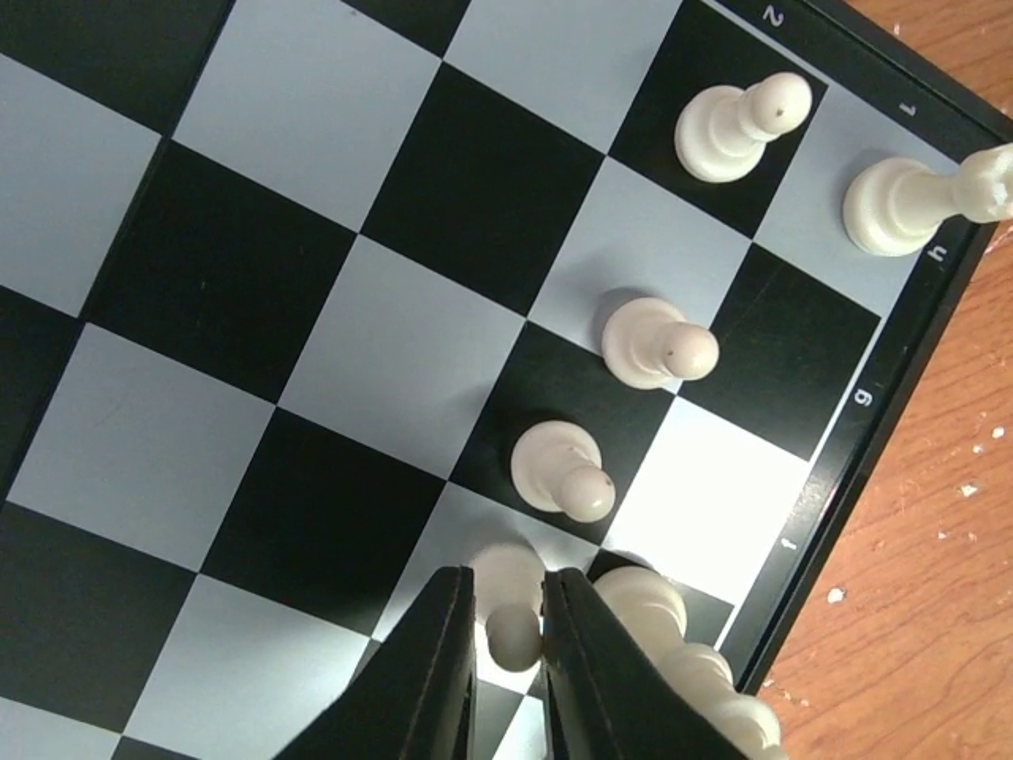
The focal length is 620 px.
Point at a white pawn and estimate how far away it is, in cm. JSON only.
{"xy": [725, 127], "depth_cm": 10.0}
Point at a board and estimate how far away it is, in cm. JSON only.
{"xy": [325, 244], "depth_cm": 10.1}
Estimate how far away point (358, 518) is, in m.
0.107
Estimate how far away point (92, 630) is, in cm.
10.2
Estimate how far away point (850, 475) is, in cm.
12.2
